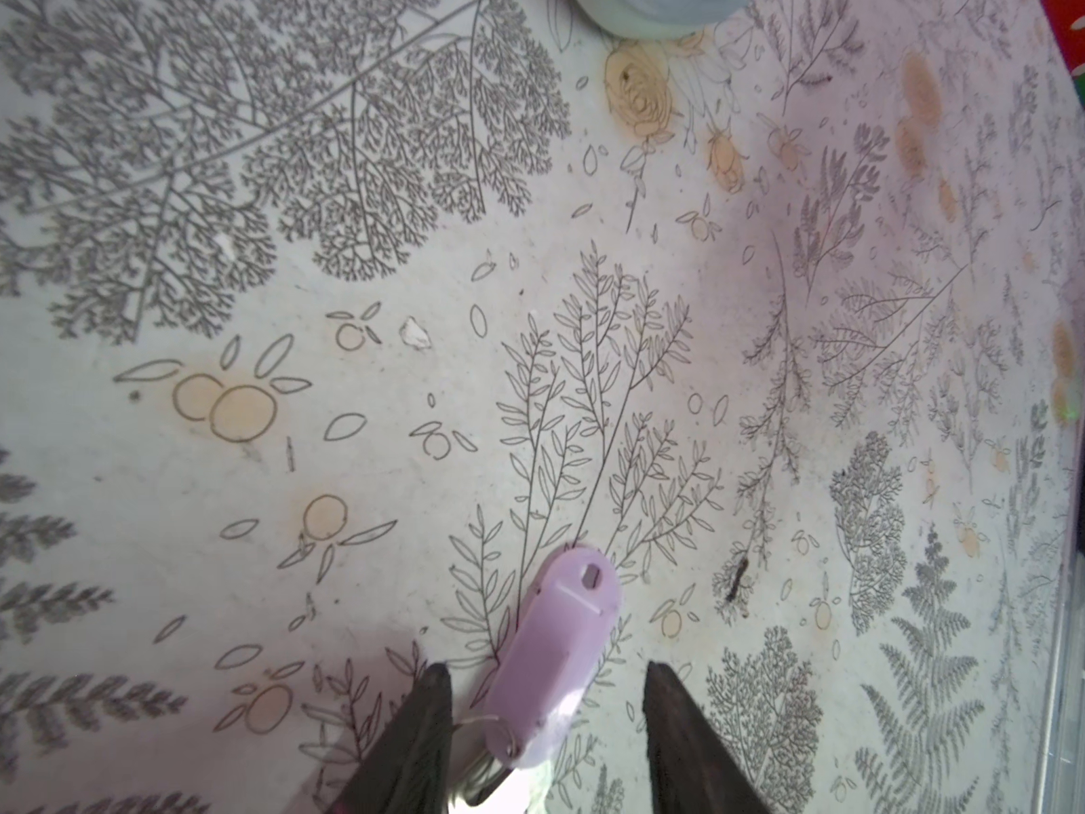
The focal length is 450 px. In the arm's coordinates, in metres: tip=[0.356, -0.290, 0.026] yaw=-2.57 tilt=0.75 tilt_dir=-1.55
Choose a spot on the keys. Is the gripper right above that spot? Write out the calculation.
Keys: pixel (555, 662)
Where the gripper would land: (529, 676)
Gap right in the image ~ 0.006 m
Gap up in the image ~ 0.002 m
Image right, in the arm's axes = (cos(yaw), sin(yaw)) = (cos(-2.57), sin(-2.57)) = (-0.841, -0.541)
Image up, in the arm's axes = (-sin(yaw), cos(yaw)) = (0.541, -0.841)
Move = gap right * image right + gap up * image up = 0.006 * (-0.841, -0.541) + 0.002 * (0.541, -0.841) = (-0.004, -0.005) m
Target = tip + move = (0.356, -0.290) + (-0.004, -0.005) = (0.352, -0.295) m
Distance to move = sqrt((-0.004)**2 + (-0.005)**2) = 0.006 m
Lined up (within 0.02 m)? 0.006 < 0.02, so yes
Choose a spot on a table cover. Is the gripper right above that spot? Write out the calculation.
Table cover: pixel (131, 494)
Where the gripper would land: (529, 676)
Gap right in the image ~ -0.074 m
Gap up in the image ~ 0.038 m
Image right, in the arm's axes = (cos(yaw), sin(yaw)) = (cos(-2.57), sin(-2.57)) = (-0.841, -0.541)
Image up, in the arm's axes = (-sin(yaw), cos(yaw)) = (0.541, -0.841)
Move = gap right * image right + gap up * image up = -0.074 * (-0.841, -0.541) + 0.038 * (0.541, -0.841) = (0.083, 0.008) m
Target = tip + move = (0.356, -0.290) + (0.083, 0.008) = (0.439, -0.282) m
Distance to move = sqrt(0.083**2 + 0.008**2) = 0.083 m
Lined up (within 0.02 m)? 0.083 >= 0.02, so no
